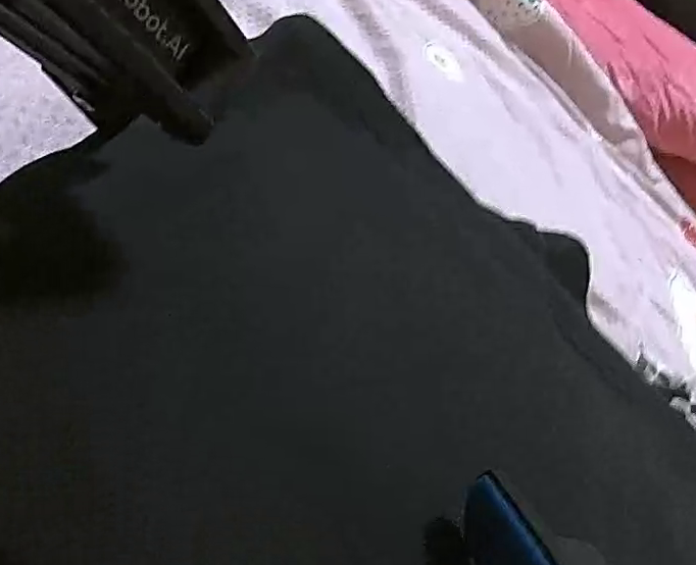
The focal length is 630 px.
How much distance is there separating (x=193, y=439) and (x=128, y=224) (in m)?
0.051

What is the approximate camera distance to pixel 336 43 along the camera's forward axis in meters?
0.232

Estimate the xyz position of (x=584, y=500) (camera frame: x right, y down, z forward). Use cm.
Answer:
(7.3, 6.3, 17.0)

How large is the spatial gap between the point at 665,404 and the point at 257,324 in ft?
0.658

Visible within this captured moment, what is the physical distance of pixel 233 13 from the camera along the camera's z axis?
0.275 m

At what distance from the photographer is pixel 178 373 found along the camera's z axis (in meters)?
0.116

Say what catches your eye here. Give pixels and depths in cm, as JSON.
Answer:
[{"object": "black garment", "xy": [284, 412], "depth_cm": 12.5}]

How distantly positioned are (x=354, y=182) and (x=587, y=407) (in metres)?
0.108

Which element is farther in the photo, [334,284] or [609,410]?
[609,410]

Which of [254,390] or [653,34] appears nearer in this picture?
[254,390]

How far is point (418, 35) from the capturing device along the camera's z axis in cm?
40.9

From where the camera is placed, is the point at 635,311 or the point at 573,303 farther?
the point at 635,311

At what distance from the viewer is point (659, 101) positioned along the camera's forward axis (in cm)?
65.0

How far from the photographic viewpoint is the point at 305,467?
12.0 cm

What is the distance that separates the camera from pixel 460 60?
0.424 metres

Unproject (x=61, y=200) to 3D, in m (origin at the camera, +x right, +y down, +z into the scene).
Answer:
(-0.062, -0.018, 0.125)

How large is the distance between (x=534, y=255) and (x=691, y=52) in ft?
2.216

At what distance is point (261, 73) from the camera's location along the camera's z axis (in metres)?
0.206
